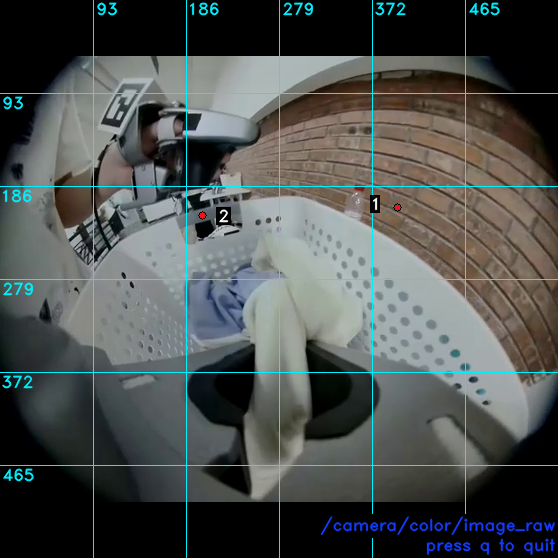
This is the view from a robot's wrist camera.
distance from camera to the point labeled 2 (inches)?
about 5.8 inches
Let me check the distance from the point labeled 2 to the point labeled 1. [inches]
about 21.8 inches
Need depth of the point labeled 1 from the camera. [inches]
about 13.1 inches
